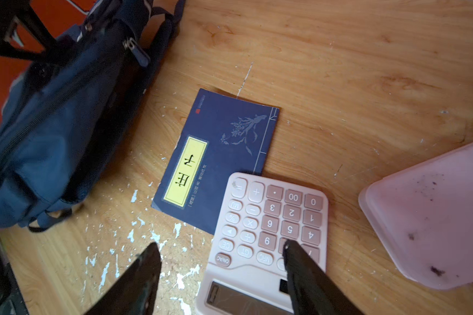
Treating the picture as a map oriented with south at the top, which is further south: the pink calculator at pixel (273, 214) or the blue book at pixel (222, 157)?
the blue book

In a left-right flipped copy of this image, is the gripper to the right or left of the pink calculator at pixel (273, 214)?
right

